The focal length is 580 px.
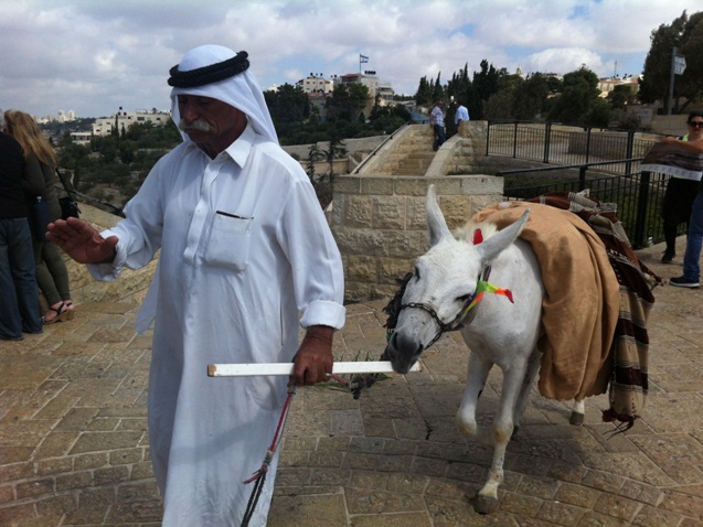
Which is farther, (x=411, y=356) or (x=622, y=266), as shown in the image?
(x=622, y=266)

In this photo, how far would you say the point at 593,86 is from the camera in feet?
158

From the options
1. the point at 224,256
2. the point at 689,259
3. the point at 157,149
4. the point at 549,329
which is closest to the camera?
the point at 224,256

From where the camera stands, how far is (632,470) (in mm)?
3465

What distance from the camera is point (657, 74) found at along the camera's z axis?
124 ft

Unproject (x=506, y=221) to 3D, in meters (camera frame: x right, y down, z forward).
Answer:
(0.80, -0.22, 3.02)

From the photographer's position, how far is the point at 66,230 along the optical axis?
7.27 feet

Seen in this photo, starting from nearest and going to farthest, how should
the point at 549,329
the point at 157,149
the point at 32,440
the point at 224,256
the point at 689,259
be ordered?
the point at 224,256 → the point at 549,329 → the point at 32,440 → the point at 689,259 → the point at 157,149

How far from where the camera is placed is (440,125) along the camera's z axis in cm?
2225

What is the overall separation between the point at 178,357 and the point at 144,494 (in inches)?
52.3

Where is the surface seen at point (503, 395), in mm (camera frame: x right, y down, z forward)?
(814, 705, 3124)

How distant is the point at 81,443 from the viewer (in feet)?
12.2

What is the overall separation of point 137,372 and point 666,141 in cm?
700

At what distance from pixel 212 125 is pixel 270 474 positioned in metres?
1.40

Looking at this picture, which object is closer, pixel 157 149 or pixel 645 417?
pixel 645 417

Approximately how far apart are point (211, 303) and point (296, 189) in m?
0.53

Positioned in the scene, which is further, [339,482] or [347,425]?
[347,425]

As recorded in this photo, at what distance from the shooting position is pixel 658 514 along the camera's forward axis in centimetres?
306

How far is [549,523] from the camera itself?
3005 millimetres

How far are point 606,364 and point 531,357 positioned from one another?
45 centimetres

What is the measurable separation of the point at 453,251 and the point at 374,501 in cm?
157

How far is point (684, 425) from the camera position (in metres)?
4.00

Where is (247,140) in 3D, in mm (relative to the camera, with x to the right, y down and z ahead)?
(-397, -472, 2241)
